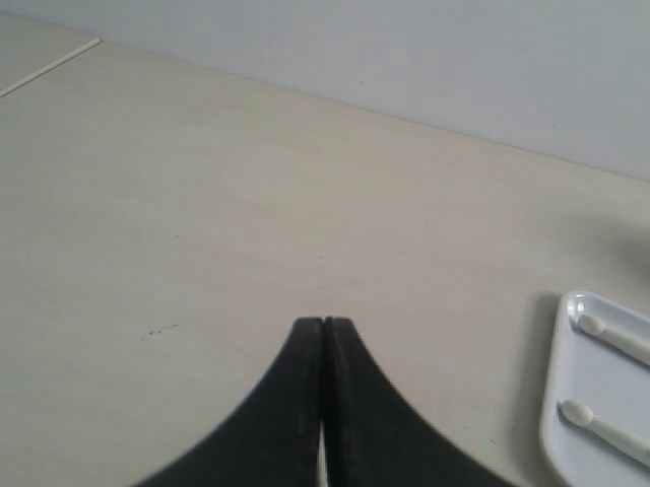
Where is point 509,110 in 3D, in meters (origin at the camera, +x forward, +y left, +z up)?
(0.655, -0.244, 0.144)

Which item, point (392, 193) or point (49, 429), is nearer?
point (49, 429)

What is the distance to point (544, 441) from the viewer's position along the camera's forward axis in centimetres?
29.7

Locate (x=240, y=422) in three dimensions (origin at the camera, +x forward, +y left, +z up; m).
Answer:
(0.073, 0.012, -0.029)

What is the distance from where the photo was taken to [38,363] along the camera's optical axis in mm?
278

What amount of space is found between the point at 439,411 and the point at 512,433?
4.5cm

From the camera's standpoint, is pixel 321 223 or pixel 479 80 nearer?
pixel 321 223

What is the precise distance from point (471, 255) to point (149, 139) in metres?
0.324

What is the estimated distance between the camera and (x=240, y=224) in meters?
0.411

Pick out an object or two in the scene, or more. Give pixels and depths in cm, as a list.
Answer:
- tray (553, 407): 32.1 cm

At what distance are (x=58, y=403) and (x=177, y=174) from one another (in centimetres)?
23.4

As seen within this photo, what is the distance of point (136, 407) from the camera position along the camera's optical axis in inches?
10.56

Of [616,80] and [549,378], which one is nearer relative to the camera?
[549,378]

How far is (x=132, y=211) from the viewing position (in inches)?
15.60

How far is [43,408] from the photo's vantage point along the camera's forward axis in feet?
0.850

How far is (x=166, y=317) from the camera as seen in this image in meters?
0.320

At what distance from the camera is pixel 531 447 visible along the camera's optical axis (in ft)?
0.976

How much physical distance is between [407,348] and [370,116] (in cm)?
38.7
